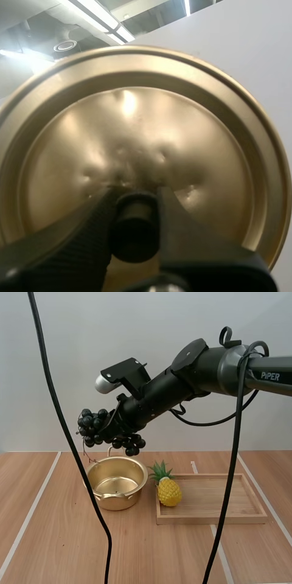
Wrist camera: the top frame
The distance of the surface at (288, 87) from the surface at (271, 49) is about 5.4 cm.
Of the surface at (280, 63) and the surface at (146, 229), the more remote from the camera is the surface at (280, 63).
From where the picture was taken, the surface at (291, 45) is about 27.2 cm away.
